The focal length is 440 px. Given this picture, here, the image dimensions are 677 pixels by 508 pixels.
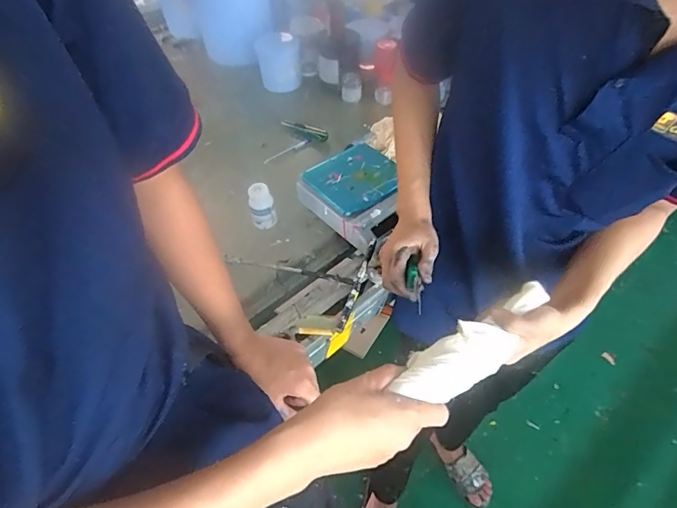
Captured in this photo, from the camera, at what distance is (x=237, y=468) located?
14.39 inches

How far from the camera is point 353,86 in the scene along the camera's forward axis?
1196mm

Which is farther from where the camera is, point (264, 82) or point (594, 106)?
point (264, 82)

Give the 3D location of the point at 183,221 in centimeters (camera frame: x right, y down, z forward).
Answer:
(-15.9, -3.4, 45.1)

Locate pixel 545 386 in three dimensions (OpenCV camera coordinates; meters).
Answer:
(0.697, 0.446, 1.474)

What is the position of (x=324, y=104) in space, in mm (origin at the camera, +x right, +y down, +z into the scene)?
(-40, -423, 1237)

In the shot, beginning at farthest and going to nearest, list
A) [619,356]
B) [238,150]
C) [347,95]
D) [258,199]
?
[619,356], [347,95], [238,150], [258,199]

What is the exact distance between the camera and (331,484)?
62.2 centimetres

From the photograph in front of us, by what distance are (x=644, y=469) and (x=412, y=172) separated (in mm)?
1286

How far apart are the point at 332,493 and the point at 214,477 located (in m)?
0.323

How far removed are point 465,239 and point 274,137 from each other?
0.629 meters

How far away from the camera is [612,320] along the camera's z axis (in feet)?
5.480

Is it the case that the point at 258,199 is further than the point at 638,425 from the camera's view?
No

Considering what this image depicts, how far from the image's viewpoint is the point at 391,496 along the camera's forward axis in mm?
1206

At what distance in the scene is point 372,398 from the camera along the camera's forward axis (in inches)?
16.72

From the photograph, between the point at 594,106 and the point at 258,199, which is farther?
the point at 258,199

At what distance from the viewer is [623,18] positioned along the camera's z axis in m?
0.411

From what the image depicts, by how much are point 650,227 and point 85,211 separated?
644 mm

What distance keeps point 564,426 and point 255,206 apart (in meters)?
1.213

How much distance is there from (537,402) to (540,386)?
0.191ft

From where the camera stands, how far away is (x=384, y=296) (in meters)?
0.782

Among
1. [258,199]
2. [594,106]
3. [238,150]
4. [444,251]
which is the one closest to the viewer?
[594,106]

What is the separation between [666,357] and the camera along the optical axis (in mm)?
1551
